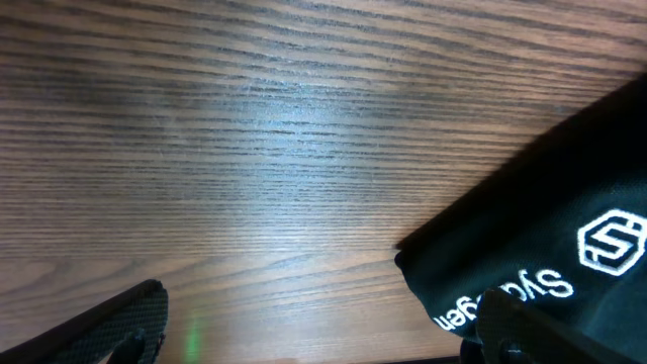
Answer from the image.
Measured from the camera, the fabric @ column 540, row 237 is 12 cm away.
The sideways correction needed to align the end effector with the fabric @ column 540, row 237 is 8 cm to the right.
